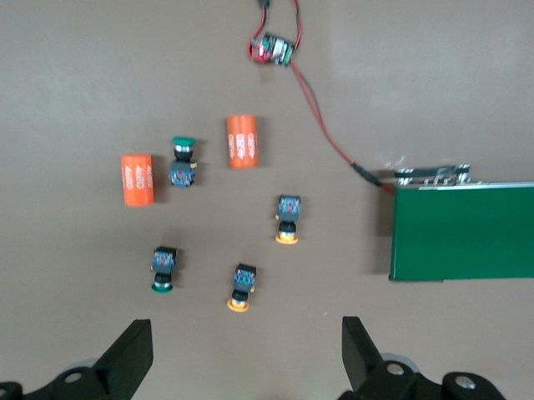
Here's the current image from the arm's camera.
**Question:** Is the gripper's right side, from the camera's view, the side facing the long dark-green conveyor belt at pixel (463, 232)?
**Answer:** yes

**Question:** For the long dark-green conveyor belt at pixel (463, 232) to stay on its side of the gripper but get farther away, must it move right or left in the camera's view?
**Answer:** right

